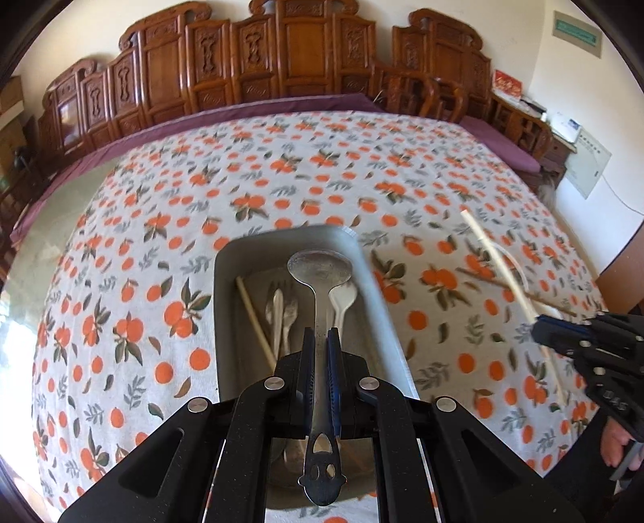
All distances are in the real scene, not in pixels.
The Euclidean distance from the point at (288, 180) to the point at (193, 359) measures 27.2 centimeters.
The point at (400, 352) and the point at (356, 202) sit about 22.3 centimeters from each other.
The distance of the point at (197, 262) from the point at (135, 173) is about 34.3 centimeters.
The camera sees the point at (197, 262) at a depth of 25.6 centimeters.
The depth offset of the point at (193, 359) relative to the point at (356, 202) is -12.7 centimeters.
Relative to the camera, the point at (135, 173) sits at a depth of 38.1 centimeters.
